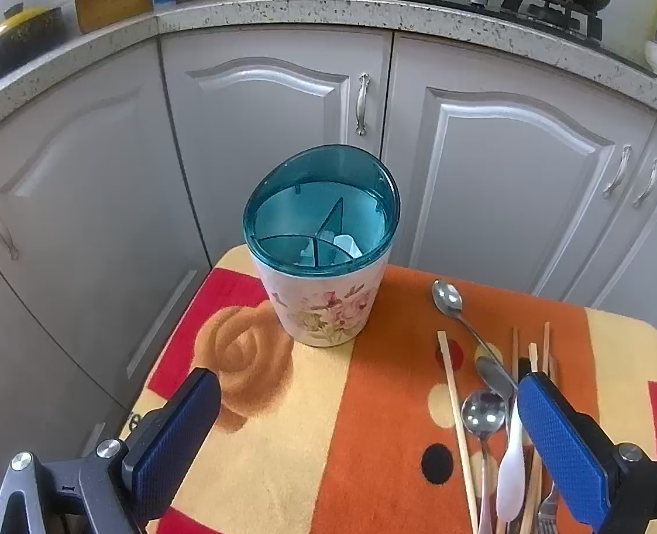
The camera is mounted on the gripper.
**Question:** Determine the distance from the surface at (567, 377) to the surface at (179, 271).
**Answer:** Approximately 33.7 in.

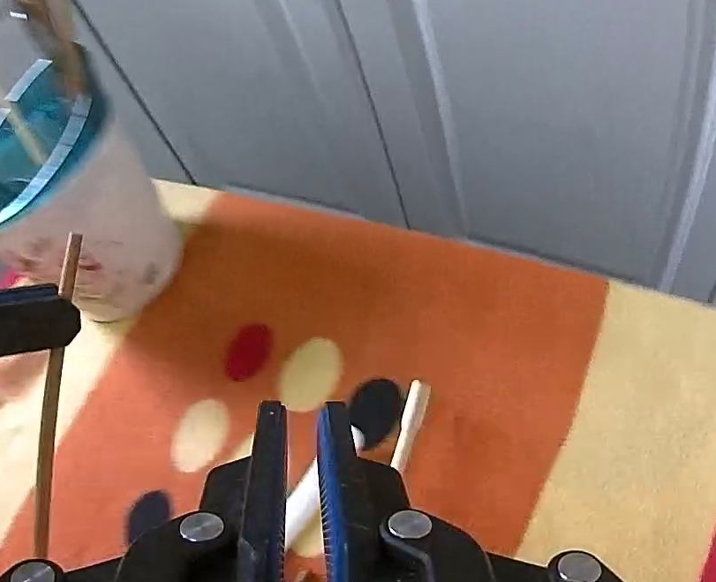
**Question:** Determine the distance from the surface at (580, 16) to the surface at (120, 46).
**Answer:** Approximately 26.1 in.

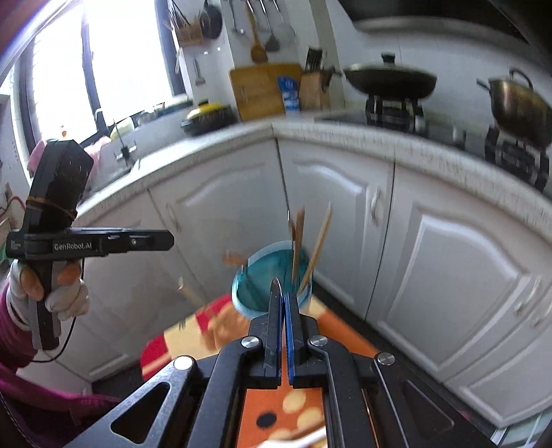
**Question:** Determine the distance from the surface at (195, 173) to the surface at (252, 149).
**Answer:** Approximately 8.3 in.

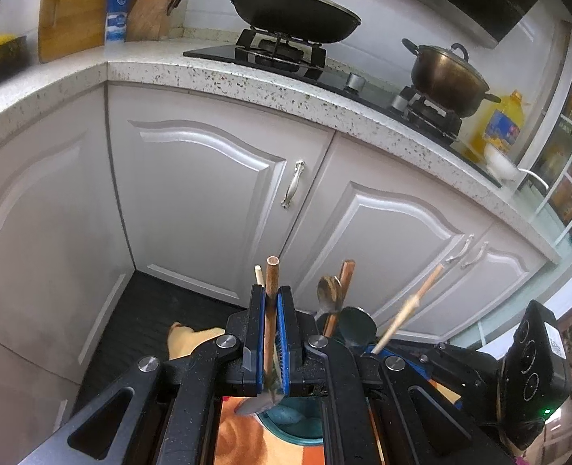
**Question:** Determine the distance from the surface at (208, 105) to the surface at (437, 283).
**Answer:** Approximately 28.6 in.

